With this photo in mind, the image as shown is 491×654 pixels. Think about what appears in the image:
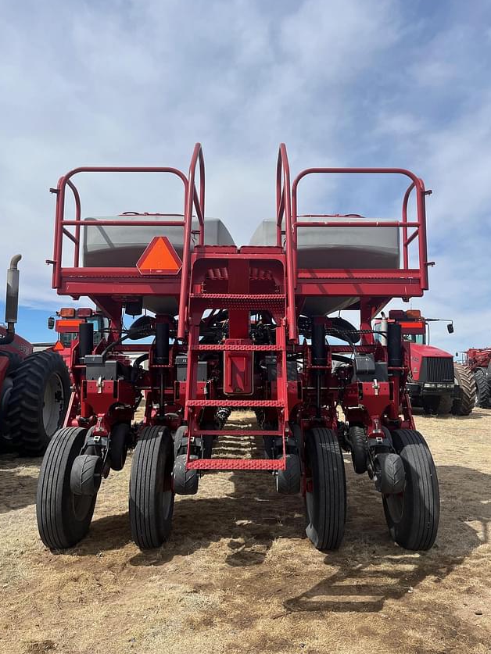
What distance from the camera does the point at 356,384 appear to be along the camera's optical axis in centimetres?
419

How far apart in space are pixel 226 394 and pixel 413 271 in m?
1.84

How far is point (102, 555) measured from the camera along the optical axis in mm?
3553

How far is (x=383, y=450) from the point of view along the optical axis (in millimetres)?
3790

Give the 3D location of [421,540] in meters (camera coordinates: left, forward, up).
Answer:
(-1.26, 3.59, -1.53)

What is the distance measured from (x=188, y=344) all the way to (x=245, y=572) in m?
1.56

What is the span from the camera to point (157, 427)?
3.87 meters

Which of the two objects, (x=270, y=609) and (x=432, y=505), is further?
(x=432, y=505)

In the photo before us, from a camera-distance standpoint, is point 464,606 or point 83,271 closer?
point 464,606

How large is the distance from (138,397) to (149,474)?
3.93 feet

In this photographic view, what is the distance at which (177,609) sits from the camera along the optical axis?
2779 millimetres

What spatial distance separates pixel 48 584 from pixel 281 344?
2.14 metres

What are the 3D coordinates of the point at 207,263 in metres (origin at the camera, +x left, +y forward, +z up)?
(0.30, 3.90, 0.50)

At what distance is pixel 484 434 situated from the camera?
33.6 ft

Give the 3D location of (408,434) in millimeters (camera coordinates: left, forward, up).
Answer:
(-1284, 3942, -849)

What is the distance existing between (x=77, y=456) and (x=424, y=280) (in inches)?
118

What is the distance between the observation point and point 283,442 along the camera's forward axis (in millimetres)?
3251

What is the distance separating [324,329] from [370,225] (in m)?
0.97

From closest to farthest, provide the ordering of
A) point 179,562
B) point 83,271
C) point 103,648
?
point 103,648, point 179,562, point 83,271

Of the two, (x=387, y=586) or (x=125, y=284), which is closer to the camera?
(x=387, y=586)

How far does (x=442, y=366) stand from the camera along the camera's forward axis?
12582 mm

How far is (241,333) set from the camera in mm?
3897

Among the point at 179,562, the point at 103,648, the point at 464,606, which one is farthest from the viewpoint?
the point at 179,562
